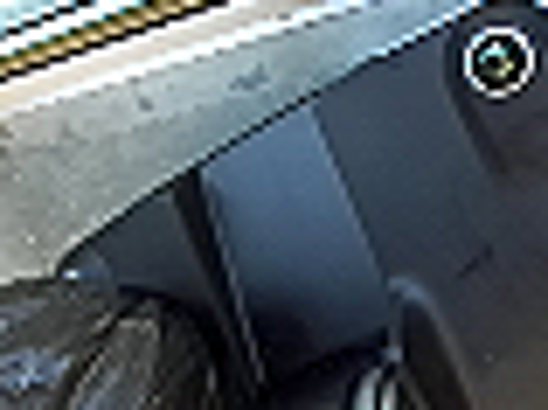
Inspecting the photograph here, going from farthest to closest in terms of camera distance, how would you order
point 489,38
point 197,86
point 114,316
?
1. point 197,86
2. point 114,316
3. point 489,38

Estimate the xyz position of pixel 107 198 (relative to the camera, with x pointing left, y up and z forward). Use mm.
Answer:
(268, 13, 1107)

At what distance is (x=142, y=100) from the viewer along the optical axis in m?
1.023

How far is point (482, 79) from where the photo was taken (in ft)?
1.540

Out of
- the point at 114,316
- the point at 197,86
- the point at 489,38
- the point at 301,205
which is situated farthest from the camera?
the point at 197,86

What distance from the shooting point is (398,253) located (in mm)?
535

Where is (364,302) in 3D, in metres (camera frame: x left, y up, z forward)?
(-0.085, -0.091, 0.585)

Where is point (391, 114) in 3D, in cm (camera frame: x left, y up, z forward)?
(-10.0, 7.7, 52.5)

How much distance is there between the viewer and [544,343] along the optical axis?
46.6 cm

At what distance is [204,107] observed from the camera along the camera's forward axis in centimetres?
95.8

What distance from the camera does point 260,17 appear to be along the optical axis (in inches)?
34.42

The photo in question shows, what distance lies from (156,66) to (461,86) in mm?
619

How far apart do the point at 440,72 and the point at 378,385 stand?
0.838ft

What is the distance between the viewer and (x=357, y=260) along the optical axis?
23.10 inches

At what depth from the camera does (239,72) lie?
2.992ft

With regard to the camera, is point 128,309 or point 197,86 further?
point 197,86

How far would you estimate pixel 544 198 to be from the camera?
0.457m

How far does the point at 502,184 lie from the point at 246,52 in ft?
1.692

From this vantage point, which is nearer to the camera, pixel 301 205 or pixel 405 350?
pixel 405 350

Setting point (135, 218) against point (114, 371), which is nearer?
point (114, 371)

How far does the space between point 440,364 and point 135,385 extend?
240mm

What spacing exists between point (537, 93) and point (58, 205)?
92.4cm

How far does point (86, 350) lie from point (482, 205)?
0.328 meters
